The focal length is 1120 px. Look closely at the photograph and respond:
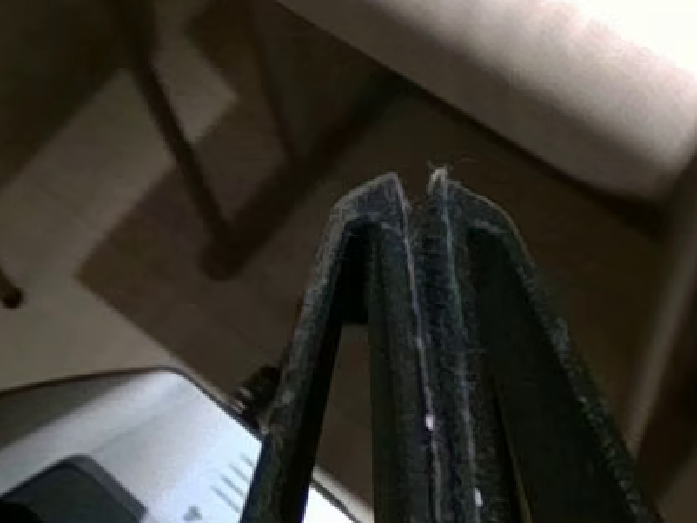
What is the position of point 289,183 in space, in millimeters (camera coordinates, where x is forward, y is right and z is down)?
(1191, -64, -84)

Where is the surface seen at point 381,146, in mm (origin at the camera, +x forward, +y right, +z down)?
(1195, 34, -124)

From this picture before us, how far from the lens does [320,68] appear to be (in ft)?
3.921

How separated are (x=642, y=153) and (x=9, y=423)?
2.088 feet

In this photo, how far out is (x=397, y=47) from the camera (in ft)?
1.251

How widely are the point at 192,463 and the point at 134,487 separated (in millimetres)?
45

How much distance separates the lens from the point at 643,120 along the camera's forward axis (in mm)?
323

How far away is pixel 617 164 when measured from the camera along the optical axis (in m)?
0.341

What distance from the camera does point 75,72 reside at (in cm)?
130.1

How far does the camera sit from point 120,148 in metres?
1.245

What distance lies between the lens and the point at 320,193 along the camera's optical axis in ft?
3.874

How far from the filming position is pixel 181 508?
79.3 centimetres

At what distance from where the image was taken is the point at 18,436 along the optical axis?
836 millimetres

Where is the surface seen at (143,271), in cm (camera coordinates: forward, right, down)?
(117.5, -21.7, 1.0)
